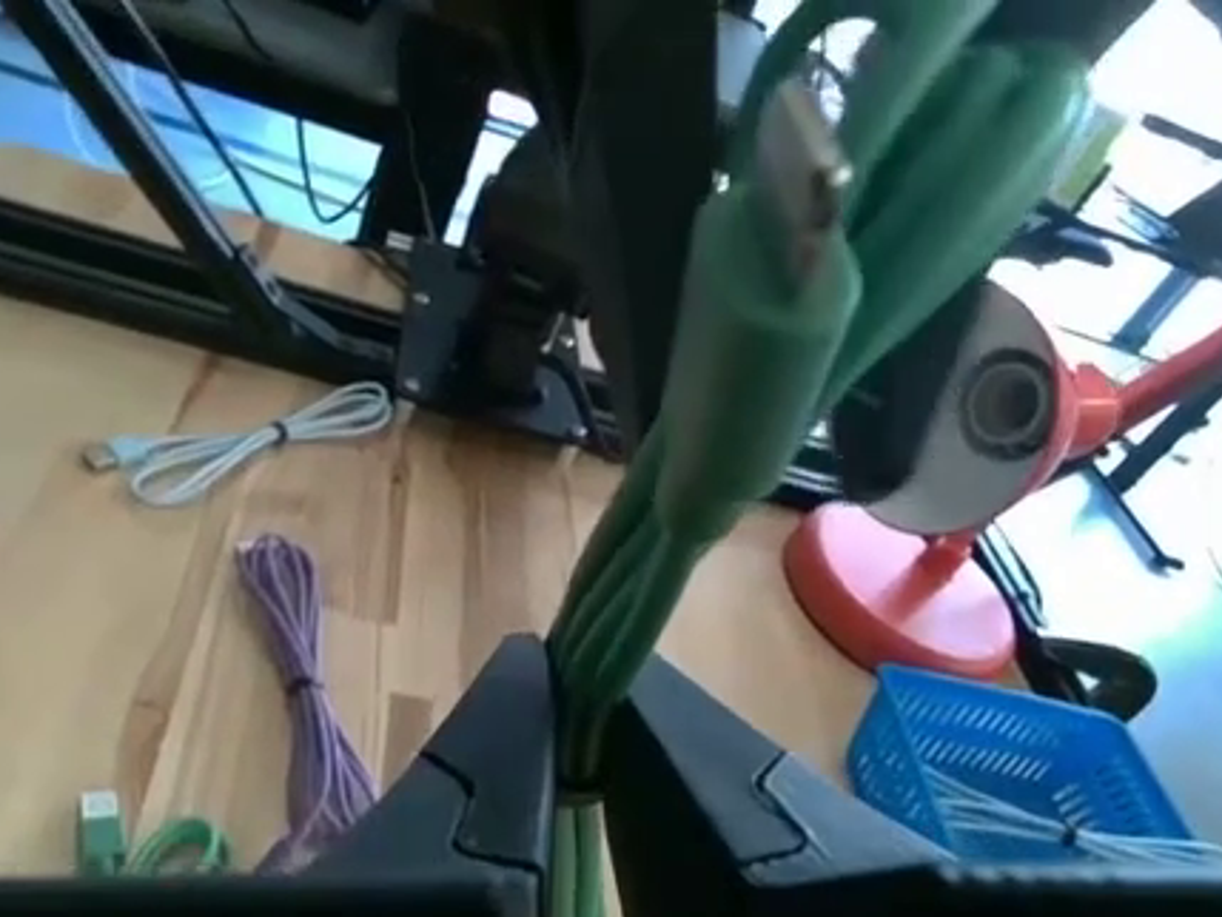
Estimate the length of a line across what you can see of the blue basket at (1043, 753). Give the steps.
True span ≈ 15.8 cm
Edges: (854, 743), (1184, 821)
Apparent span = sqrt((1184 - 854)^2 + (821 - 743)^2) = 339 px
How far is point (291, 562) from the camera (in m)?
0.437
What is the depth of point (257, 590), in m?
0.420
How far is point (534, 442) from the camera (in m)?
0.593
